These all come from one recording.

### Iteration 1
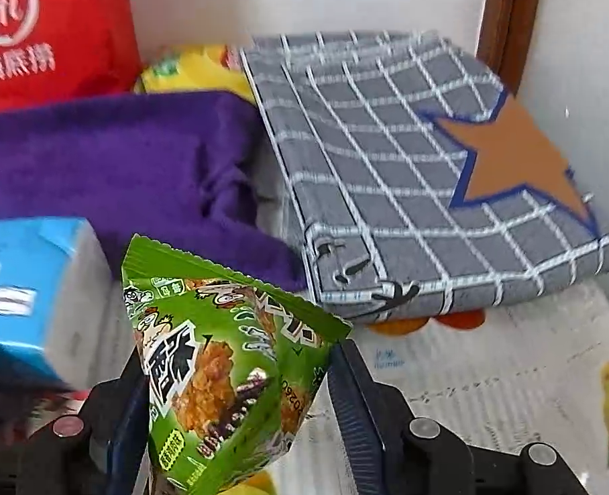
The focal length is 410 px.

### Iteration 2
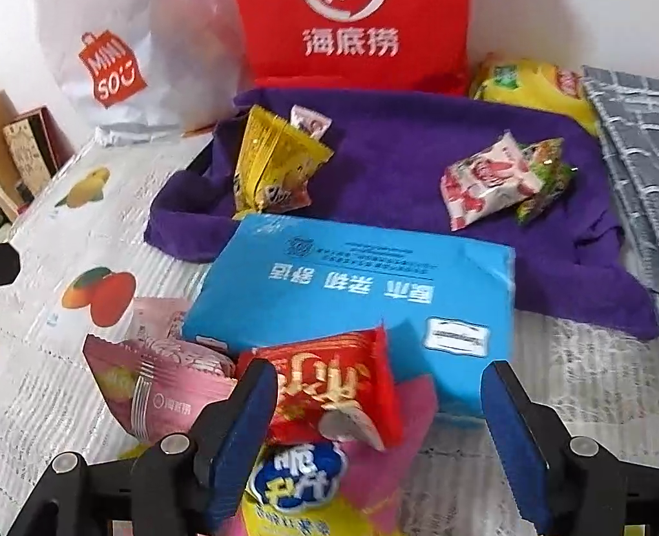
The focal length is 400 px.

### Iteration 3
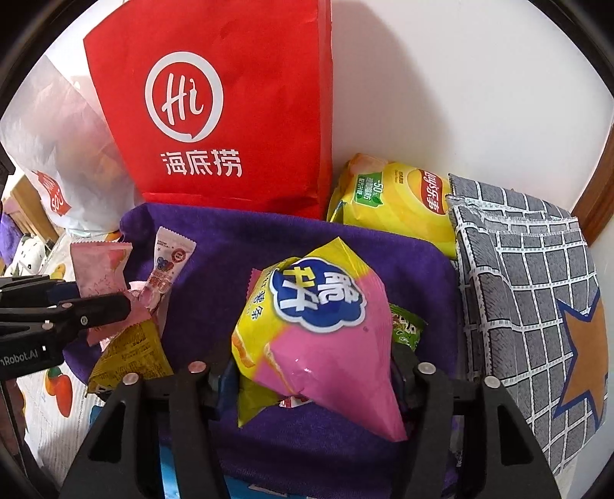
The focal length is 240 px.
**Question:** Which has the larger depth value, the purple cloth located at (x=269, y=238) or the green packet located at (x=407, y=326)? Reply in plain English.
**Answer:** Between the purple cloth located at (x=269, y=238) and the green packet located at (x=407, y=326), the more distant from the lens is the purple cloth.

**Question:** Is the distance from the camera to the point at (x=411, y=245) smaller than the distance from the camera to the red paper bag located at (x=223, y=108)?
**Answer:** No.

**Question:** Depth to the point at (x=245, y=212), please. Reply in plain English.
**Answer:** The estimated depth of the point at (x=245, y=212) from the camera is 0.215 m.

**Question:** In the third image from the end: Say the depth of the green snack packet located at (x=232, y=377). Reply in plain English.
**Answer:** The green snack packet located at (x=232, y=377) is at a depth of 0.077 m.

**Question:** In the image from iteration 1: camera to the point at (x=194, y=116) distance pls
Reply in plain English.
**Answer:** The point at (x=194, y=116) appears at a camera distance of 0.360 m.

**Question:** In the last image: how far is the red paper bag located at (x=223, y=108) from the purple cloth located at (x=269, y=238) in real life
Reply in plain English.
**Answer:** The straight-line distance between the purple cloth located at (x=269, y=238) and the red paper bag located at (x=223, y=108) is 0.126 m.

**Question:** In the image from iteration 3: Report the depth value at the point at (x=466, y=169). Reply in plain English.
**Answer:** The point at (x=466, y=169) appears at a camera distance of 0.244 m.

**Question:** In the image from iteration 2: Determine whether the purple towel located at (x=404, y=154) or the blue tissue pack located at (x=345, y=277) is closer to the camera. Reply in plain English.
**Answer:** Checking the purple towel located at (x=404, y=154) against the blue tissue pack located at (x=345, y=277), the one with less depth is the blue tissue pack.

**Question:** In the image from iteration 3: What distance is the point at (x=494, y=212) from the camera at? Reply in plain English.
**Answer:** The range from the camera to the point at (x=494, y=212) is 0.194 m.

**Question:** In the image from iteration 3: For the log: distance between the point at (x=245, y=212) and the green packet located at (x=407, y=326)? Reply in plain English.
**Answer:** The estimated distance from the green packet located at (x=407, y=326) to the point at (x=245, y=212) is 0.172 m.

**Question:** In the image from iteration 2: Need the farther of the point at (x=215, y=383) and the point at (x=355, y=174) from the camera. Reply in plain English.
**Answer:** When the point at (x=215, y=383) and the point at (x=355, y=174) are compared by camera distance, the farther is the point at (x=355, y=174).

